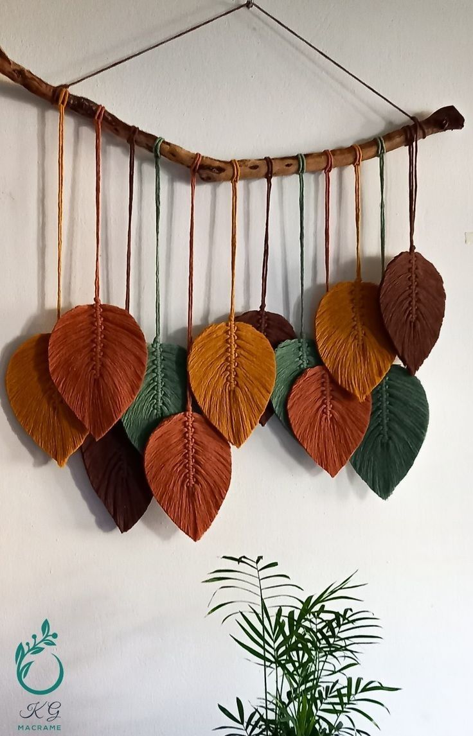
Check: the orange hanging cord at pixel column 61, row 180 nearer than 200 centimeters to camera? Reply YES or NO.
YES.

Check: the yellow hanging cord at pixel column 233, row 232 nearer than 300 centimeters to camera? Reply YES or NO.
YES.

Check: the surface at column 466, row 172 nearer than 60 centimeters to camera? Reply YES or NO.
NO.

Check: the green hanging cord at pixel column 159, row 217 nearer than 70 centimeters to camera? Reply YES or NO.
NO.

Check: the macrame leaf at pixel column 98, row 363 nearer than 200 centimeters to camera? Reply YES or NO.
YES.

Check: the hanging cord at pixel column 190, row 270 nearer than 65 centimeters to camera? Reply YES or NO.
NO.

